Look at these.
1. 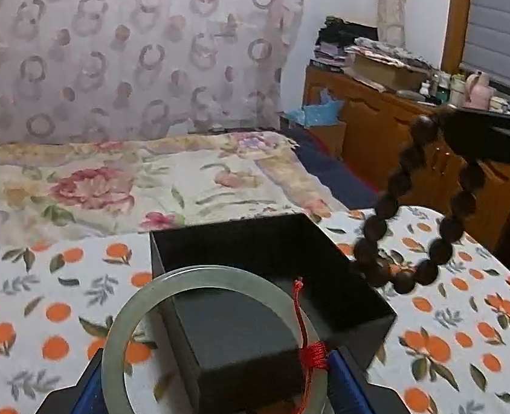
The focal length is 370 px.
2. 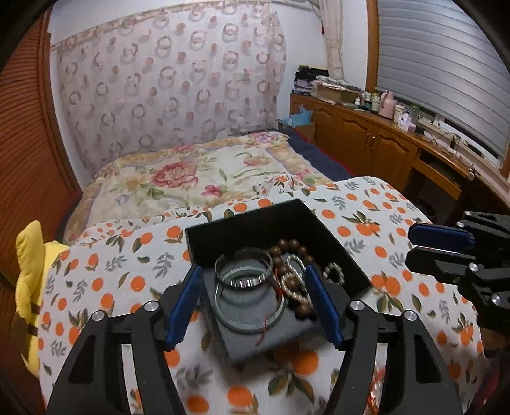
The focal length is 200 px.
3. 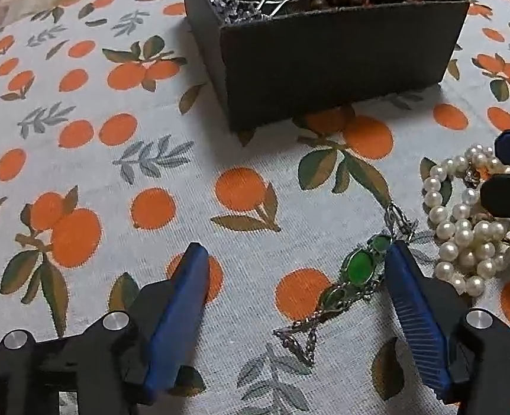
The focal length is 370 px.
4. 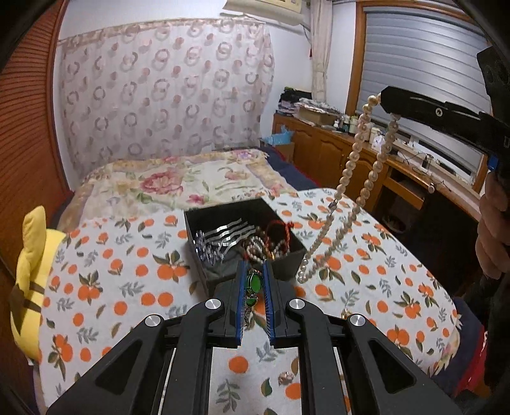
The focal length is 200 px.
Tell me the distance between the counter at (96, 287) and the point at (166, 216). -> 7.5 in.
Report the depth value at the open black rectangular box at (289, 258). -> 9.0 in.
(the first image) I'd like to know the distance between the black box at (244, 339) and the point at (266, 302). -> 5.6 in.
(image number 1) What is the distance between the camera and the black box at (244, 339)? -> 9.9 in.
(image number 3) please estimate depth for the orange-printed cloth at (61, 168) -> 6.3 in.
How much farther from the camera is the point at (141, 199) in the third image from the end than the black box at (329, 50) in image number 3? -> 25.6 in.
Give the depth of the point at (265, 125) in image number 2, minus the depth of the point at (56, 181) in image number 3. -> 73.1 in.
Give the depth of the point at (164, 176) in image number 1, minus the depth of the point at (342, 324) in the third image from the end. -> 42.6 in.
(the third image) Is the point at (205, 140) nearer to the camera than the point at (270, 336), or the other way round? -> The point at (270, 336).
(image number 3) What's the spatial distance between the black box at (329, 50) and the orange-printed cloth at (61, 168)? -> 5.4 in.
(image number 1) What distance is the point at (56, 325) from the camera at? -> 9.3 in.
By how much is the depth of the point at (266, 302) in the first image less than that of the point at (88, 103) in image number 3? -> 2.3 in.
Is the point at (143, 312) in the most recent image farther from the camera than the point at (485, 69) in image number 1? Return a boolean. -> False
